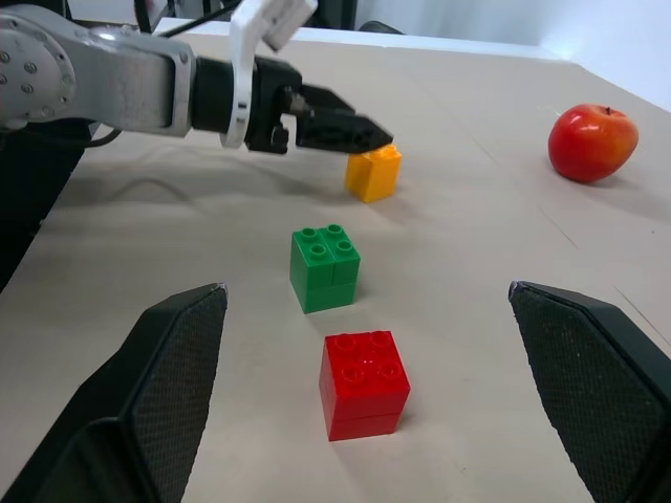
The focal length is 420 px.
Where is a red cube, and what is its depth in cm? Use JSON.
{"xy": [364, 383], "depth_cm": 17.6}
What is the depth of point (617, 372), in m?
0.07
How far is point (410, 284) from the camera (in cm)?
27.9
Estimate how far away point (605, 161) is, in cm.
39.8
